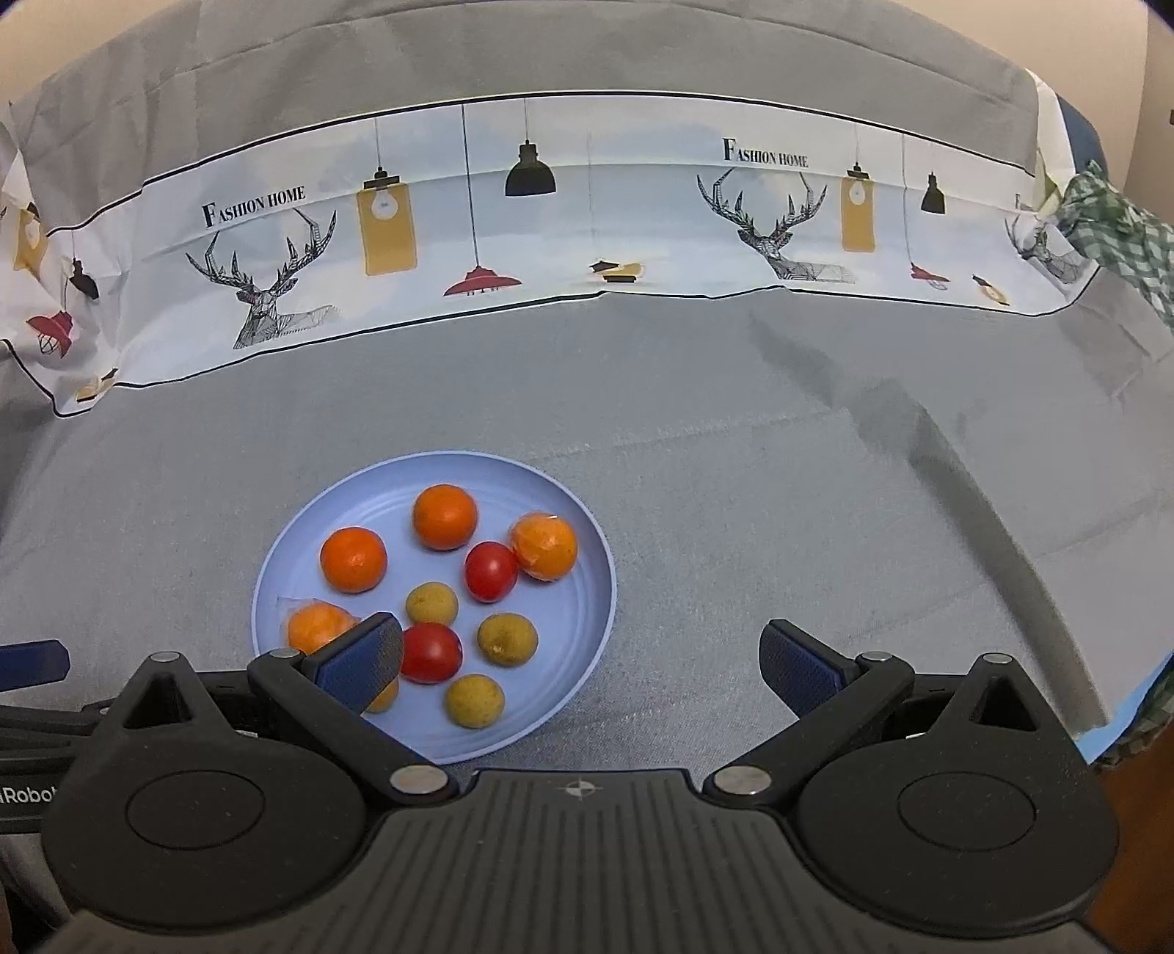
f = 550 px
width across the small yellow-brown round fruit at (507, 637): 3.0 cm
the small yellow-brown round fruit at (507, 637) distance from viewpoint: 26.1 cm
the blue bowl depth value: 28.8 cm
